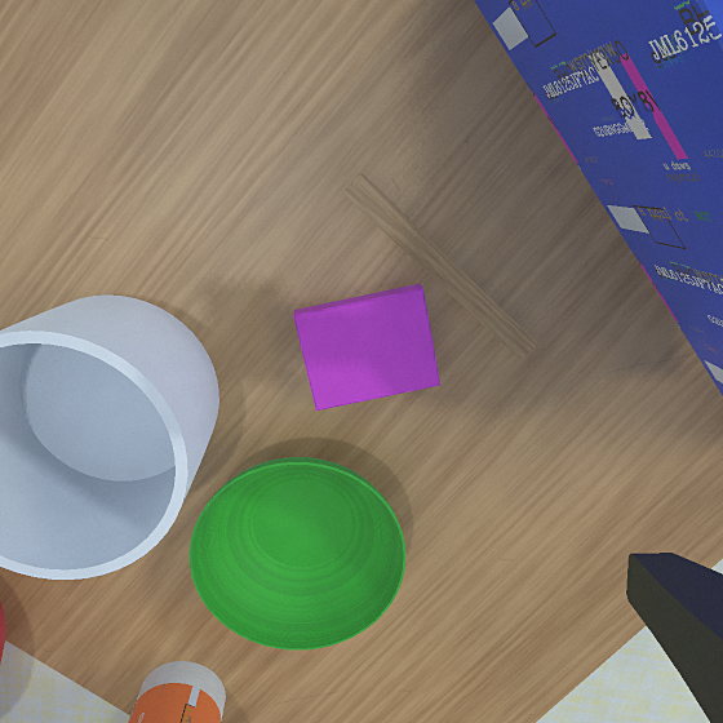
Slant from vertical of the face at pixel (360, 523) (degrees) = 53
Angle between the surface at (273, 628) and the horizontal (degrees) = 67
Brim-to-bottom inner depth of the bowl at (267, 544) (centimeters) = 3
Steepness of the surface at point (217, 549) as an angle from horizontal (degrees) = 50
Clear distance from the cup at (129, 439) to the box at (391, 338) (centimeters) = 4
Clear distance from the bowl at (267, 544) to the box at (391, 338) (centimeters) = 2
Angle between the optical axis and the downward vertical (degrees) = 17
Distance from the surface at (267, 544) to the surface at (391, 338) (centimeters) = 12
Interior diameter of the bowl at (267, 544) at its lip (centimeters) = 9
